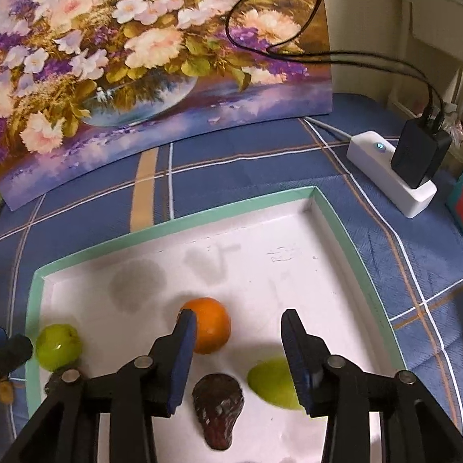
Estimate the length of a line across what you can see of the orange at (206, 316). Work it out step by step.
Actual size ≈ 3.8 cm
Opposite edges: (200, 297), (217, 351)
Size in the image = √((217 − 200)² + (351 − 297)²) = 57 px
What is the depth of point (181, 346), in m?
0.085
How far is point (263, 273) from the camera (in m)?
0.196
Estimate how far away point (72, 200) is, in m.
0.285
